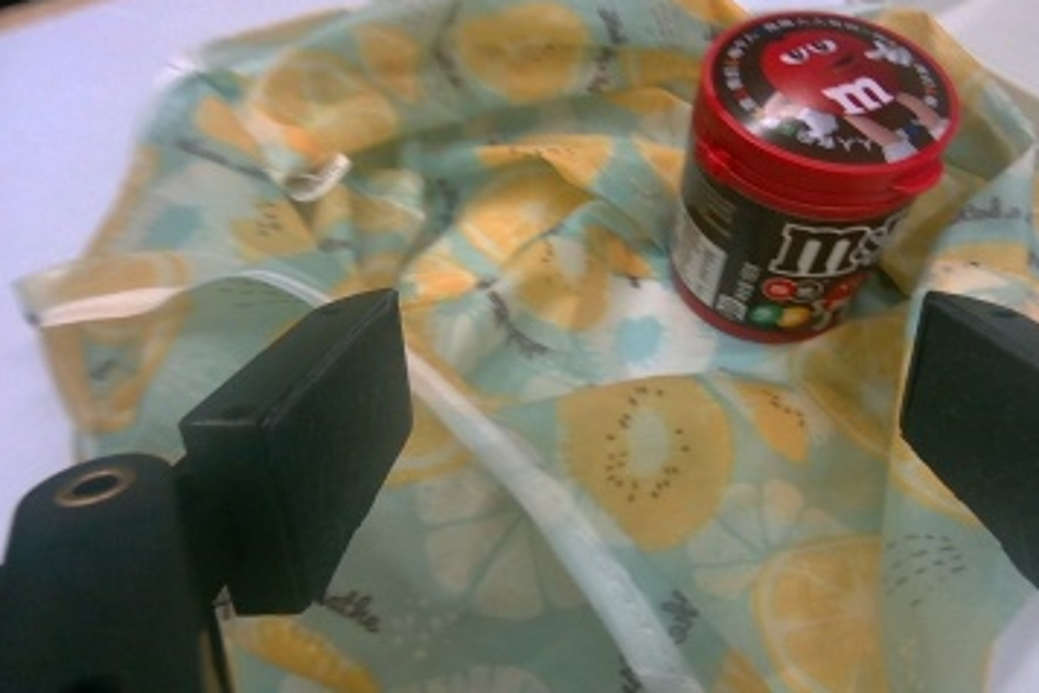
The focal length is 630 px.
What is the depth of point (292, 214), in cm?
15.3
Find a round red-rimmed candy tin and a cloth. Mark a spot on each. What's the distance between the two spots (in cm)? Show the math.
Round red-rimmed candy tin: pixel (825, 100), depth ≈ 15.0 cm
Cloth: pixel (662, 522), depth ≈ 14.9 cm
Gap in the image plane ≈ 10.7 cm
Depth gap = 15.0 - 14.9 = 0.1 cm
Distance = √(gap in the image plane² + depth gap²) = √(10.7² + 0.1²) = 10.7 cm
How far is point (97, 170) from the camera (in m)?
0.234
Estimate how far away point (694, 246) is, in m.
0.185
